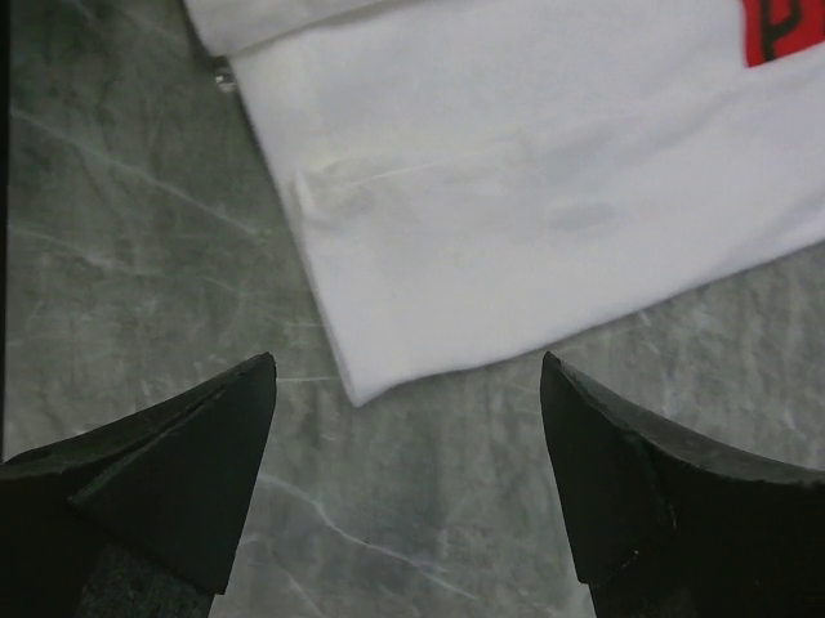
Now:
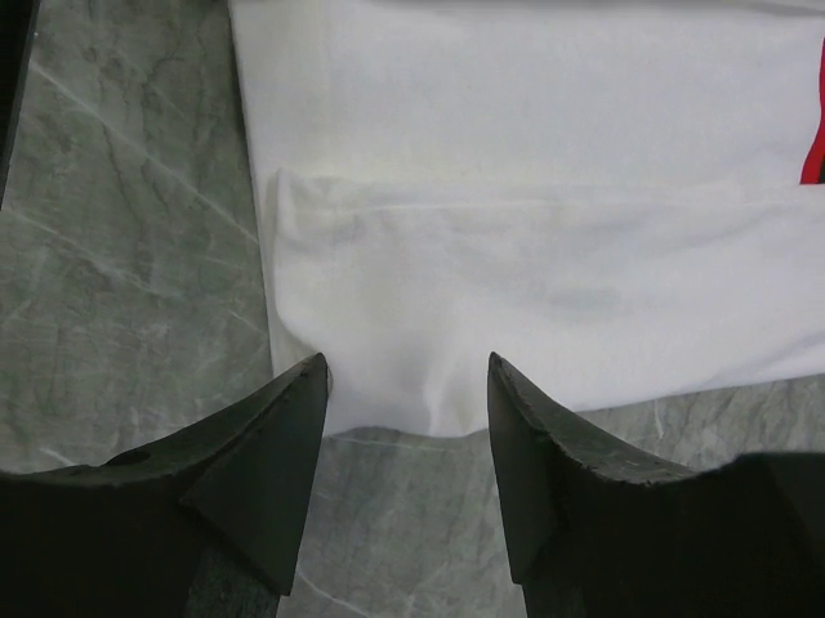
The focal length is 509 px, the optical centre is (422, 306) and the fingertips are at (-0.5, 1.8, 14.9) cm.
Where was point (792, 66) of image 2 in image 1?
out of view
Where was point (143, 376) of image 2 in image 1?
[145, 349]
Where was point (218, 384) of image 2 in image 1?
[210, 345]
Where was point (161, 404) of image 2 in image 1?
[166, 373]
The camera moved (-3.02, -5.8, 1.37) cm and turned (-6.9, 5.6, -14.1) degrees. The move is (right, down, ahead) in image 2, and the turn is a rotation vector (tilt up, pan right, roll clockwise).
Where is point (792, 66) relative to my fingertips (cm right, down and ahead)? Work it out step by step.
Same point in image 1: out of view, so can't triangulate
Estimated depth ~ 19.8 cm
Right of the camera ~ 14.6 cm
Down from the camera ~ -9.5 cm
Offset = (right, down, depth) - fingertips = (14.6, -9.5, 19.8) - (-0.5, 1.8, 14.9) = (15.1, -11.3, 4.9) cm
Between the fingers? no
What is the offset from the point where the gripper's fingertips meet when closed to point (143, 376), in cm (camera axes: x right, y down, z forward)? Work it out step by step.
Same point in image 1: (145, 349)
Lens distortion: small
Corrected for the turn = (145, 349) rotated by (6.9, -5.6, 14.1) degrees = (81, 209)
Parallax in y = 209 - 376 = -167 px
Pixels from centre = 209 - 306 = -97 px
Depth = (focal length * move down - pixels from centre * move ahead) / parallax = (509 * (-5.8) - (-97) * 1.37) / (-167) = (-2952.2 - (-132.89)) / (-167) = -2819.31 / (-167) = 16.9 cm
Right of the camera ~ -9.4 cm
Down from the camera ~ 2.4 cm
Offset = (right, down, depth) - fingertips = (-9.4, 2.4, 16.9) - (-0.5, 1.8, 14.9) = (-8.9, 0.6, 2.0) cm
Between the fingers? no
